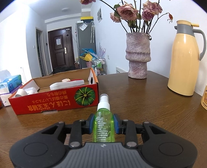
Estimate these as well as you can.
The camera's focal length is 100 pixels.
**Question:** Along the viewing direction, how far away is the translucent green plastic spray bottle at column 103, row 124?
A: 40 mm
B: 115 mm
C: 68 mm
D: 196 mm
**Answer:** B

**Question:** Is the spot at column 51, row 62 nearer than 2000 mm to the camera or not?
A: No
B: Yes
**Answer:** A

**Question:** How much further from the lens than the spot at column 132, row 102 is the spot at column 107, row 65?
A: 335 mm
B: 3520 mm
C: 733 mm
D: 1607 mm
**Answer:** D

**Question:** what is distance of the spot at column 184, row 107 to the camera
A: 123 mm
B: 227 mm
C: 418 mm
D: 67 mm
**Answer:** B

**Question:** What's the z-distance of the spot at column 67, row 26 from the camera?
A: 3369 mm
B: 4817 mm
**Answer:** A

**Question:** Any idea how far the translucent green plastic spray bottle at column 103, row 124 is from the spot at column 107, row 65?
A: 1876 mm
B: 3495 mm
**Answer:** A

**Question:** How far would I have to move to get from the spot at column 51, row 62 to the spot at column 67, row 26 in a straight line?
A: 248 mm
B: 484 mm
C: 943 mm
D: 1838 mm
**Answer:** D

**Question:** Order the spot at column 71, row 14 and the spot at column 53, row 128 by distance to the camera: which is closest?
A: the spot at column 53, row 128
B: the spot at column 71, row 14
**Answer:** A

